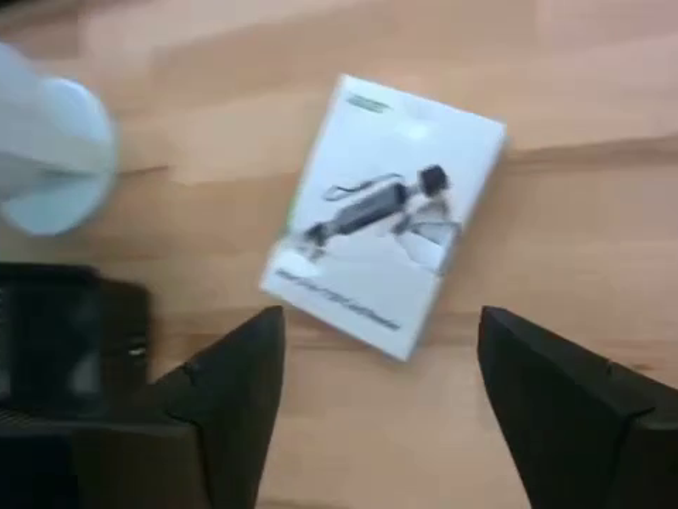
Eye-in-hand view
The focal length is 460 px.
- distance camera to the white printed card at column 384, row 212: 225mm.
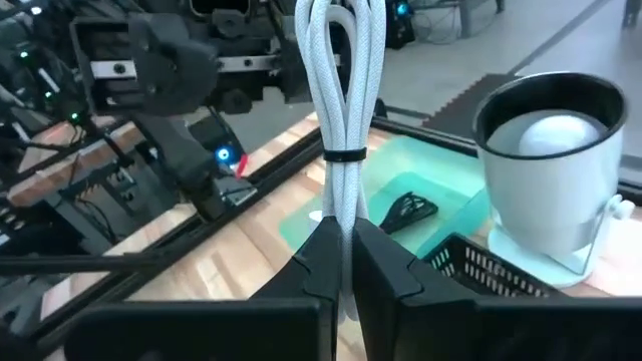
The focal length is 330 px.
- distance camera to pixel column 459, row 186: 491mm.
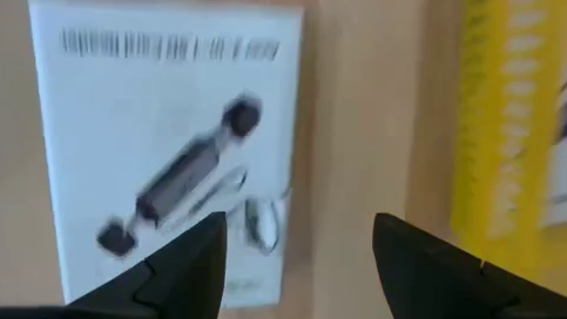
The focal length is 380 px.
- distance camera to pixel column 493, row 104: 155mm.
